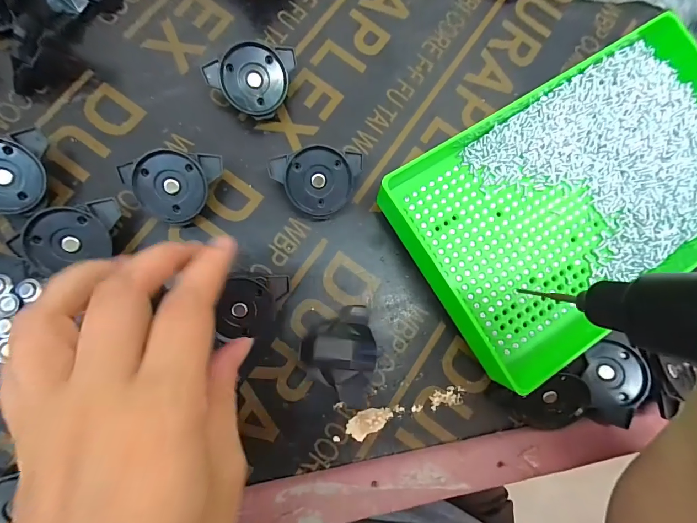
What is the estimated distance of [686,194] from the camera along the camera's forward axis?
0.247m

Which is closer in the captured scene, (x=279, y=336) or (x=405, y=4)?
(x=279, y=336)

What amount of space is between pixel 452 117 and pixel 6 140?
28.4 cm

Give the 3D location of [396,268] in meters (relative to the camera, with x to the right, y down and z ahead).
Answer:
(0.033, 0.005, 0.240)

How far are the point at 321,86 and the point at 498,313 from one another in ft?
0.660

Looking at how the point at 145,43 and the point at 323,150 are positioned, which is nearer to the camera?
the point at 323,150

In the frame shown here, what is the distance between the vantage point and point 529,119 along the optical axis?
0.780ft

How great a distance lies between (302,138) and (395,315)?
13.9 cm

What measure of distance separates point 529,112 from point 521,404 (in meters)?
0.195

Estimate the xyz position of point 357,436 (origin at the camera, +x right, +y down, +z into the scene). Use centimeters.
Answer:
(0.5, 11.2, 22.1)

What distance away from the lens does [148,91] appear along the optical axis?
238 mm

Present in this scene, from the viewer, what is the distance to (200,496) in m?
0.115

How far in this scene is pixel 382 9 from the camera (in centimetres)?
26.5

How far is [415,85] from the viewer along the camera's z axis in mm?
258

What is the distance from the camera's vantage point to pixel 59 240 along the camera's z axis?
200mm

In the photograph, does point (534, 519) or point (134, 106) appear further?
point (534, 519)

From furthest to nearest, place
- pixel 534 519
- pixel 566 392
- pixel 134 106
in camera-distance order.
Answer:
pixel 534 519, pixel 134 106, pixel 566 392

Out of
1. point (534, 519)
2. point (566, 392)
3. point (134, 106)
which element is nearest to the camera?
point (566, 392)

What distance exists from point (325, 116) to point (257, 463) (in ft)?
0.769

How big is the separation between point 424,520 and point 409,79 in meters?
0.363

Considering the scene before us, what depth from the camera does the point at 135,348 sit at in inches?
4.89

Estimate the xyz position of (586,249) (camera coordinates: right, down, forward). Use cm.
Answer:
(16.4, -0.8, 23.8)

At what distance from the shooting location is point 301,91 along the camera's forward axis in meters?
0.249
